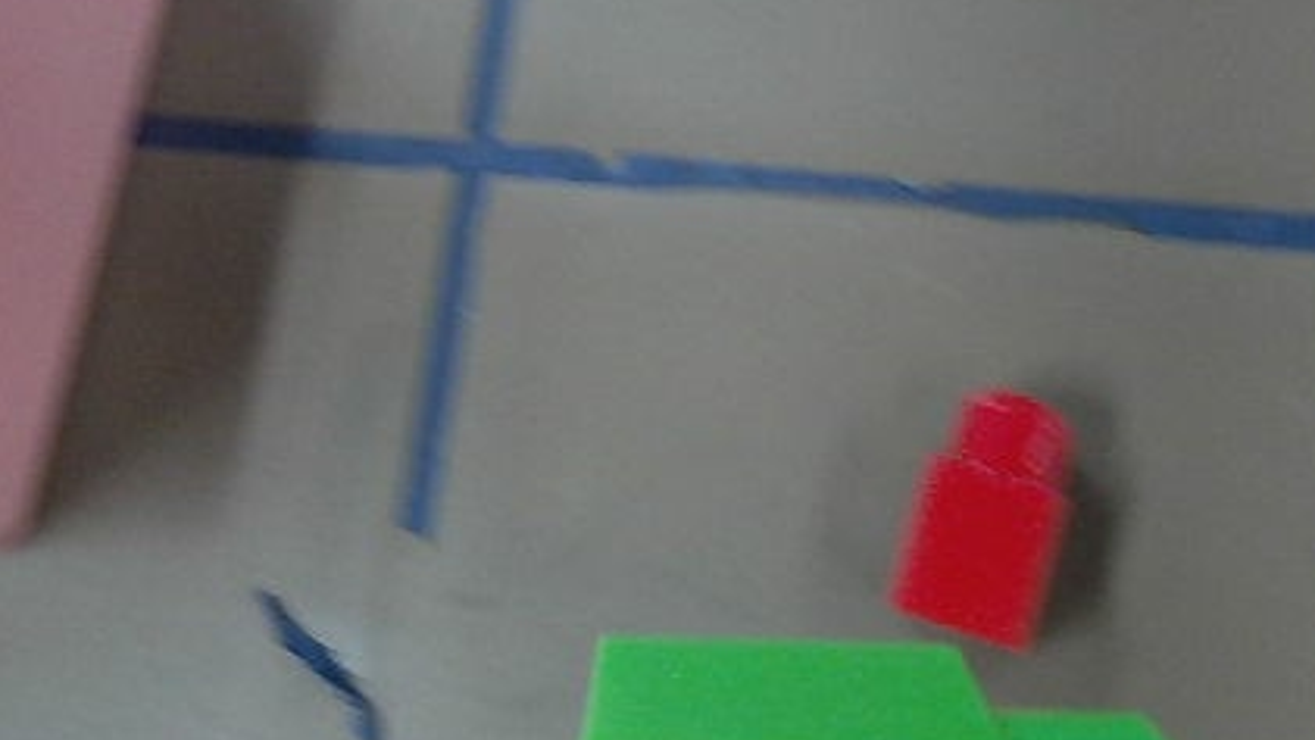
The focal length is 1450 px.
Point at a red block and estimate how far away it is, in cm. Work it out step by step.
Pixel: (982, 551)
Endpoints: (920, 495), (1064, 535)
Apparent size = sqrt((1064 - 920)^2 + (535 - 495)^2) = 149 px
Actual size ≈ 3.4 cm
Depth = focal length * actual size / apparent size = 1450 * 3.4 / 149 = 33.1 cm
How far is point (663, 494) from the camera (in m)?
0.378
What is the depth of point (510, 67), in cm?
40.5
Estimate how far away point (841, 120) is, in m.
0.384
